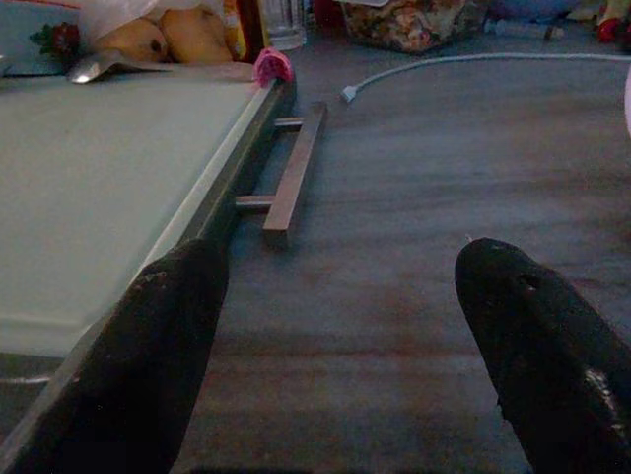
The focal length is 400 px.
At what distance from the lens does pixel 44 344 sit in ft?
0.347

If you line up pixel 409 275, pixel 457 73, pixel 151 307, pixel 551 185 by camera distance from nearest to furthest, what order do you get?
pixel 151 307
pixel 409 275
pixel 551 185
pixel 457 73

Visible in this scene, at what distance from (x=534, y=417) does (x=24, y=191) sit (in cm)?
19.9

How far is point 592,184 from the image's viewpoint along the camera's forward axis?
19.0 centimetres

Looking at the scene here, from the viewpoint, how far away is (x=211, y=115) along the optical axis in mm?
250

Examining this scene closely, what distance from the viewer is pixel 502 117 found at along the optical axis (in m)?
0.270

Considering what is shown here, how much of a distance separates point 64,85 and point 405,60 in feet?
1.031

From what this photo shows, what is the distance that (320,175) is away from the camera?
215 millimetres

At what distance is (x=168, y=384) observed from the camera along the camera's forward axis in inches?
2.56

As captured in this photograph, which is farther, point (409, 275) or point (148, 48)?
point (148, 48)

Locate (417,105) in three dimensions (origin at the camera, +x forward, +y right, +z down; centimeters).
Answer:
(29.9, 7.4, -9.8)

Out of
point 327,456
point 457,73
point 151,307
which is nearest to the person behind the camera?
point 151,307

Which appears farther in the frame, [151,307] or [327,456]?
[327,456]

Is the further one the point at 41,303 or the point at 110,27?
the point at 110,27

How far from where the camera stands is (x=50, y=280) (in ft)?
0.403

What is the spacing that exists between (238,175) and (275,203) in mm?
28

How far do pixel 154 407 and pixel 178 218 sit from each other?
0.337ft

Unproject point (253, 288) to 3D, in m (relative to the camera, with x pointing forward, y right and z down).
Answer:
(0.145, -0.023, 0.019)

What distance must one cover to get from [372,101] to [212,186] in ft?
0.594

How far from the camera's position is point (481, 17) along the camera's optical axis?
46.6 centimetres

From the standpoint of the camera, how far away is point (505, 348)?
0.076m

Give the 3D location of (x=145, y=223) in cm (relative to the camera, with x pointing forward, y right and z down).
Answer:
(15.0, -6.5, -0.5)
